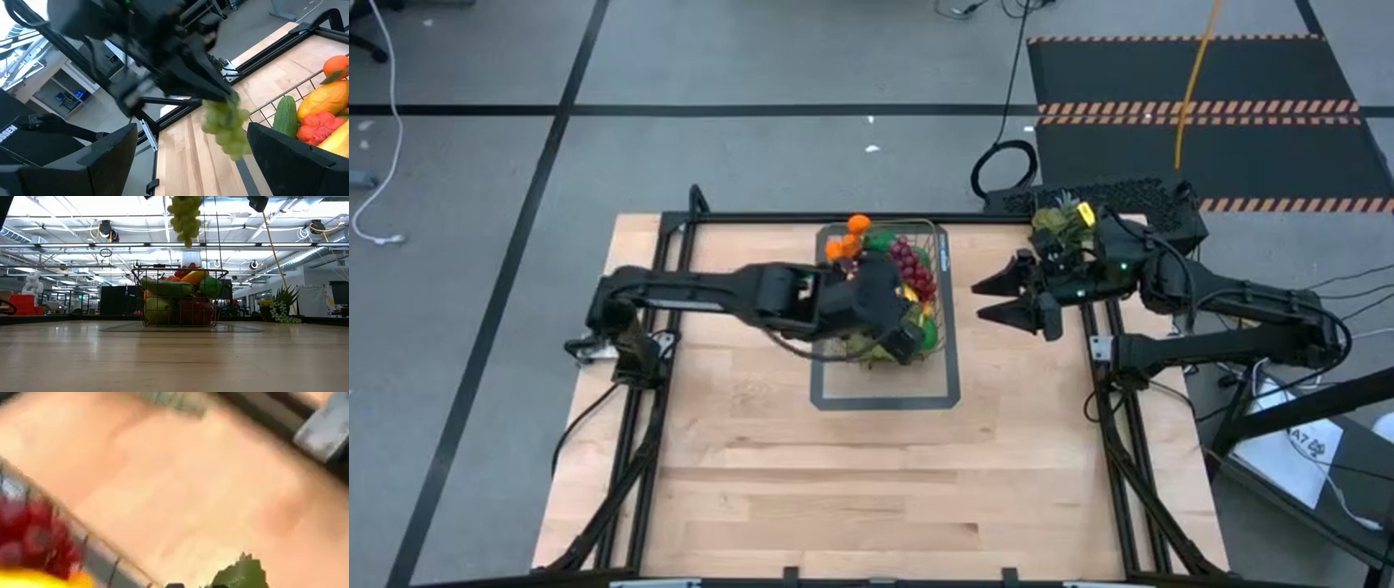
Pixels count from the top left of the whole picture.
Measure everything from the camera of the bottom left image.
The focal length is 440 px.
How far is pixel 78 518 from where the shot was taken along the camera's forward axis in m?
0.445

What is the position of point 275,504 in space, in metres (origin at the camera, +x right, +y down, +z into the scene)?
(0.114, 0.018, 0.504)

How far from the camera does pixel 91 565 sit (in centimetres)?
41.8

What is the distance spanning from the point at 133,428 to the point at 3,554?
0.994ft

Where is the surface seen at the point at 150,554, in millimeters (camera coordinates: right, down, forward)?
(-24, 66, 438)

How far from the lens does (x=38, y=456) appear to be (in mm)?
478

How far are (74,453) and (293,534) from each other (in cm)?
25.8

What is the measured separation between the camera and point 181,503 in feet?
1.577

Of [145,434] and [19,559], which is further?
[145,434]

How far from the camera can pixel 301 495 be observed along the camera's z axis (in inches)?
20.46

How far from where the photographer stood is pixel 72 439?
0.499 metres

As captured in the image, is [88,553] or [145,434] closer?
[88,553]

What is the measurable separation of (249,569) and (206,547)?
33.6cm

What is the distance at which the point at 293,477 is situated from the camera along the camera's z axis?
0.532m

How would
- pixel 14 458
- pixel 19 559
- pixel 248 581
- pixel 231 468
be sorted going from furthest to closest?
pixel 231 468 > pixel 14 458 > pixel 19 559 > pixel 248 581

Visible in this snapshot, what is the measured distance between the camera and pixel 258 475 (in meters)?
0.525

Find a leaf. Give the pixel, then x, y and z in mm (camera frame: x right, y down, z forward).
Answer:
(243, 580), at (18, 24, 116)

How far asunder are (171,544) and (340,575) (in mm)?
185
